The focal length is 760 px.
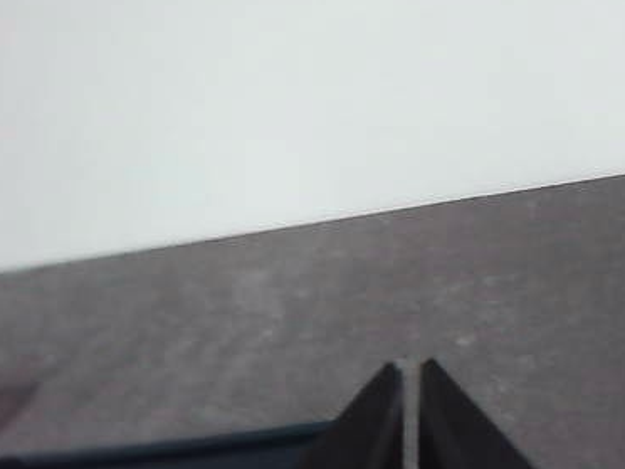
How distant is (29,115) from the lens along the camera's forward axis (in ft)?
2.601

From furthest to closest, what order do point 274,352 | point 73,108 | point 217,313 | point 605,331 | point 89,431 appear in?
point 73,108 → point 217,313 → point 274,352 → point 89,431 → point 605,331

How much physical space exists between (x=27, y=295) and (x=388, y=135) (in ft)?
1.256

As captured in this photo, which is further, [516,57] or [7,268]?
[7,268]

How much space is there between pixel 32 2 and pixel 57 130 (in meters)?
0.124

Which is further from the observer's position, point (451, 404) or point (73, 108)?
point (73, 108)

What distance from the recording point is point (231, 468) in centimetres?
42.0

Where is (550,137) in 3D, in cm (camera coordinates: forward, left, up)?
(68.7, -22.2, 9.1)

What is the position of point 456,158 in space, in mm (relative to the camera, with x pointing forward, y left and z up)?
(715, -137, 73)

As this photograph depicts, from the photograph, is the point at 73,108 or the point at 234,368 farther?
the point at 73,108

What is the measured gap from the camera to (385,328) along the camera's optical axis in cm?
52.9

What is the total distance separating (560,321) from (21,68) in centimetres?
57.5

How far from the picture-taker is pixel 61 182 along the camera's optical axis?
815 mm

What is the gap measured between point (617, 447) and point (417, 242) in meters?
0.324

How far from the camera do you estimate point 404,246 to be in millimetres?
660

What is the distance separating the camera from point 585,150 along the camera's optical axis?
26.97 inches

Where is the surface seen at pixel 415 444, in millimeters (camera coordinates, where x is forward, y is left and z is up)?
(402, -55, -111)

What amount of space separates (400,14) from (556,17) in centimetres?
14.0

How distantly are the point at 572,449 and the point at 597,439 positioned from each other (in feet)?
0.046

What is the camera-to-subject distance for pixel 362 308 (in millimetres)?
566

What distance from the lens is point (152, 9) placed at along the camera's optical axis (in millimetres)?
723

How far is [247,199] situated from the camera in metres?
0.778

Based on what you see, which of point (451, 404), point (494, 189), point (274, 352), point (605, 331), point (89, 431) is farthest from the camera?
point (494, 189)
